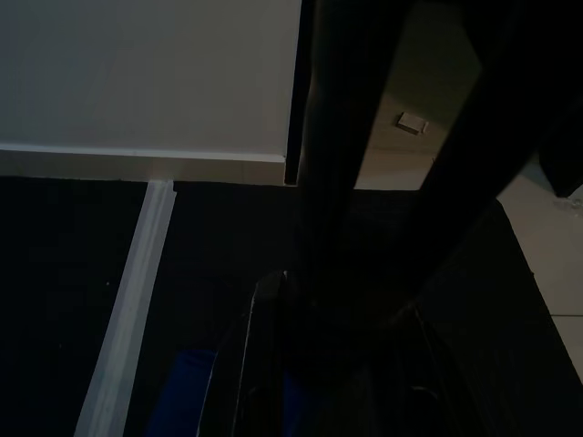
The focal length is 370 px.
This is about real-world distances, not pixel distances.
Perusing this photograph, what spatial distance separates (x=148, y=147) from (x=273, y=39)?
356mm

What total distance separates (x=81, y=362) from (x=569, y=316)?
3.186 ft

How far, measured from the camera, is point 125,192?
80.6cm

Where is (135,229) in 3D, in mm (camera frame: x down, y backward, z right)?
(30, -757, -320)

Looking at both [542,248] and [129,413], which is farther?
[542,248]

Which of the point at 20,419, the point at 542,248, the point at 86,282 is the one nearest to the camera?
the point at 20,419

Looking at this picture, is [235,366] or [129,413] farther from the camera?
[129,413]

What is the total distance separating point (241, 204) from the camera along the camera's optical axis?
818mm

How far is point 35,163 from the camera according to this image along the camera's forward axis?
30.93 inches

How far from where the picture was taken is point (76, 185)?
0.804m

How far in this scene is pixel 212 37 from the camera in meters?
0.591

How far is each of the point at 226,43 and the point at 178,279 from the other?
0.432 m

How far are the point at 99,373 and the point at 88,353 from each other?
4.2 cm

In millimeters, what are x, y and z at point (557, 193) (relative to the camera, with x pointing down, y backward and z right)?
(-59, -1001, 726)

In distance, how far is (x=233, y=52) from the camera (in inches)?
24.11

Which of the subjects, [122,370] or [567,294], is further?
[567,294]

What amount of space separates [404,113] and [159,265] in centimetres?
80.1

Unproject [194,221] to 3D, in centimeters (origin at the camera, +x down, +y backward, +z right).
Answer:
(1.4, -78.0, -20.4)

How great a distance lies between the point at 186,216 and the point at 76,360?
0.324 meters

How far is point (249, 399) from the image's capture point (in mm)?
61

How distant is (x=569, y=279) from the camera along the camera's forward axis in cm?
85.1

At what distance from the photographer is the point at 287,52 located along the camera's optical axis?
0.614 m

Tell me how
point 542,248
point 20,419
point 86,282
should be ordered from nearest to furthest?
1. point 20,419
2. point 86,282
3. point 542,248
